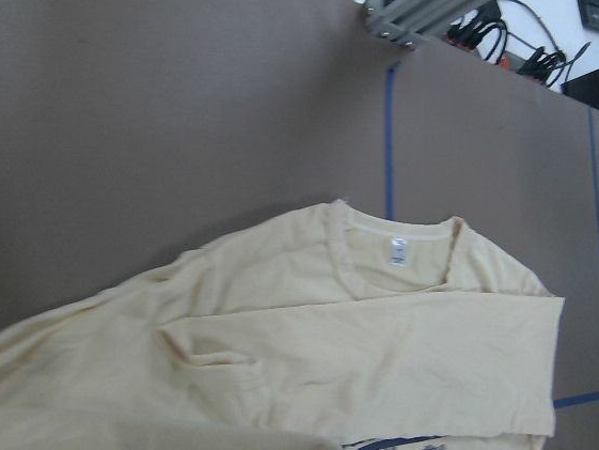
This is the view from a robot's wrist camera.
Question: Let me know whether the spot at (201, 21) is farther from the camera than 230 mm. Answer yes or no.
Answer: Yes.

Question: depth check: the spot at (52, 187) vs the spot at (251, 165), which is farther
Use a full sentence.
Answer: For the spot at (52, 187) versus the spot at (251, 165), the deeper object is the spot at (251, 165).

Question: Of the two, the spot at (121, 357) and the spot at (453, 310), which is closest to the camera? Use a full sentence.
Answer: Between the spot at (121, 357) and the spot at (453, 310), the one that comes first in depth is the spot at (121, 357).

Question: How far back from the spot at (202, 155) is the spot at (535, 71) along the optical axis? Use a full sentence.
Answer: The range offset of the spot at (535, 71) beyond the spot at (202, 155) is 381 mm.

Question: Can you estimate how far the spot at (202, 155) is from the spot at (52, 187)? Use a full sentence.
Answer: The direct distance between the spot at (52, 187) and the spot at (202, 155) works out to 105 mm.

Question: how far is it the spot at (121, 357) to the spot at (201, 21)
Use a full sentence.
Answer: From the spot at (121, 357) to the spot at (201, 21) it is 256 mm.

